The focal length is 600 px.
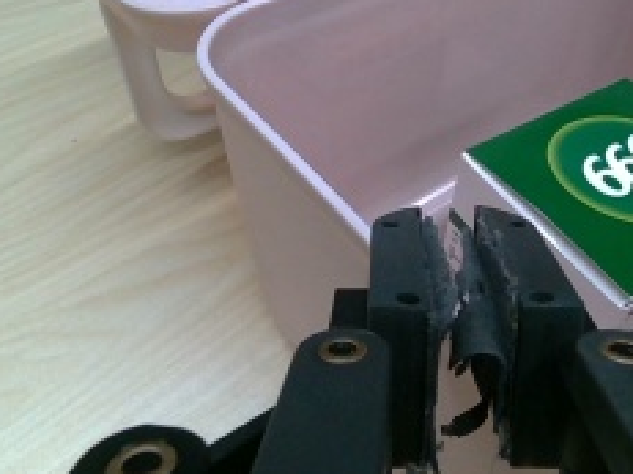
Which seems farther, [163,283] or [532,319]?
[163,283]

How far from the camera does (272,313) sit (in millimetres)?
237

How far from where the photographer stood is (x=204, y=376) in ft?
0.792

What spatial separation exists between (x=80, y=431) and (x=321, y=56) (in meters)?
0.161

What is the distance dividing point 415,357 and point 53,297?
0.226 metres

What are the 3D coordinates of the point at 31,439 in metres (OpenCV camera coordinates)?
(-0.101, 0.073, 0.230)

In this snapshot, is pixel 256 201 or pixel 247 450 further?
pixel 256 201

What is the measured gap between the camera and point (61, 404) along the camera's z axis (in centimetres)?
23.8

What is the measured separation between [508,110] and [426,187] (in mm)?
54

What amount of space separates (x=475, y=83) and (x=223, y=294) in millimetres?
142

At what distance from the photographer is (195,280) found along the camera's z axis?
0.270 meters

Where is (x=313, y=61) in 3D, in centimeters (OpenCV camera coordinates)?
(0.0, -5.7, 19.5)

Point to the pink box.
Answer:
(283, 135)

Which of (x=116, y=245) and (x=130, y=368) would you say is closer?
(x=130, y=368)

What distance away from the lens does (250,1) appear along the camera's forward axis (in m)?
0.174

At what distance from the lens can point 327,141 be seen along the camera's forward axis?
223 mm

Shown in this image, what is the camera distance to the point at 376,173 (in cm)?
25.5

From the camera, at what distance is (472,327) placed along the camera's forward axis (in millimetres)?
84
